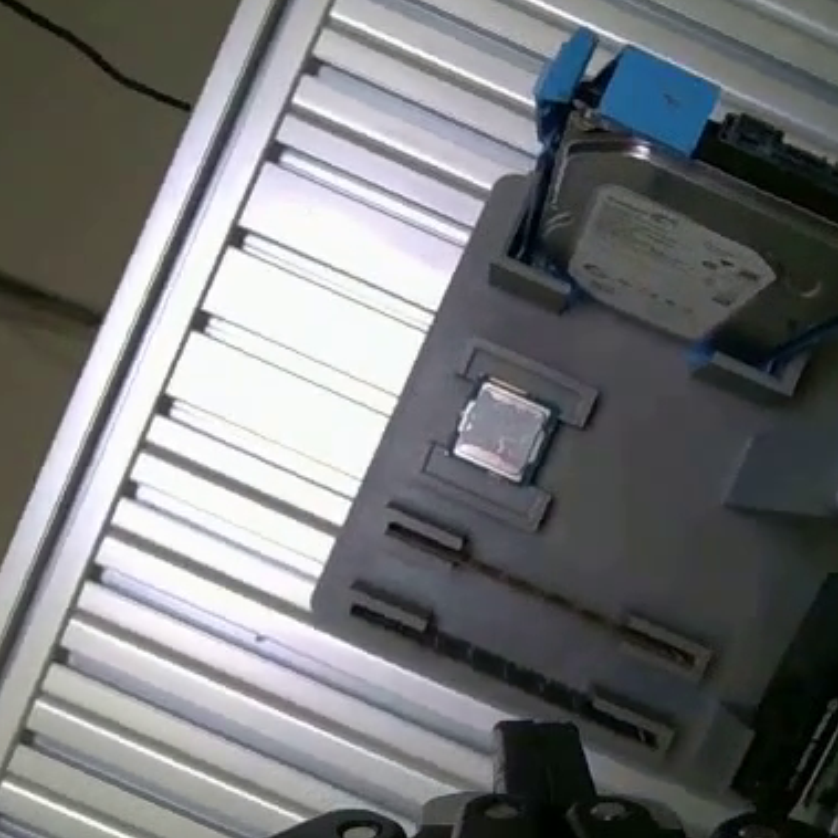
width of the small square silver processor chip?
36mm.
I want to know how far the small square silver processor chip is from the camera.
358mm.
